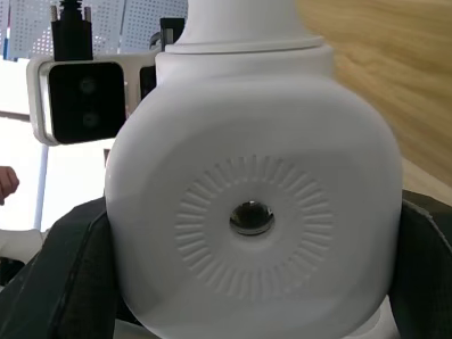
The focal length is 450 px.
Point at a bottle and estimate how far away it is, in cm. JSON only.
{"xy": [254, 180], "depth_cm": 8.2}
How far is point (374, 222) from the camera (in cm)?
8.3
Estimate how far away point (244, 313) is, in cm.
9.0
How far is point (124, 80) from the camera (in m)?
0.239
